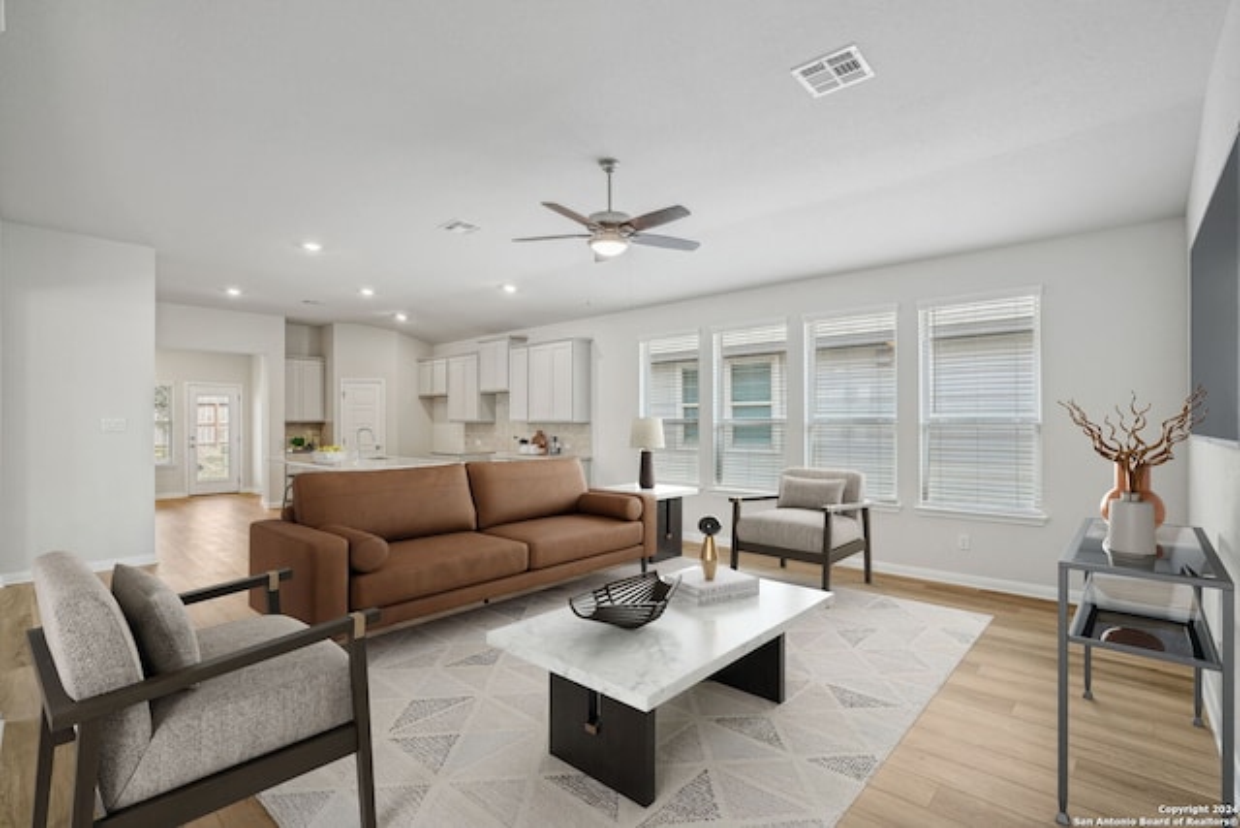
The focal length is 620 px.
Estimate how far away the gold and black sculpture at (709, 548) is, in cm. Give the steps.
Edges: (709, 515), (709, 582)
Actual span ≈ 31.3 cm
Span in pixels = 582 − 515 = 67 px
Depth = focal length × actual span ÷ span in pixels = 620 × 31.3 ÷ 67 = 289.6 cm
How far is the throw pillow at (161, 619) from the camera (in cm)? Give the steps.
Edges: (123, 564), (168, 673)
Actual span ≈ 31.1 cm
Span in pixels = √((168 − 123)² + (673 − 564)²) = 118 px
Depth = focal length × actual span ÷ span in pixels = 620 × 31.1 ÷ 118 = 163.4 cm
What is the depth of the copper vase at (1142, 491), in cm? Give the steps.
Edges: (1099, 505), (1165, 505)
Actual span ≈ 23.7 cm
Span in pixels = 1165 − 1099 = 66 px
Depth = focal length × actual span ÷ span in pixels = 620 × 23.7 ÷ 66 = 222.6 cm
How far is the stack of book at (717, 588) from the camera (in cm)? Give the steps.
Edges: (676, 583), (759, 587)
Actual span ≈ 38.0 cm
Span in pixels = √((759 − 676)² + (587 − 583)²) = 83 px
Depth = focal length × actual span ÷ span in pixels = 620 × 38.0 ÷ 83 = 283.9 cm
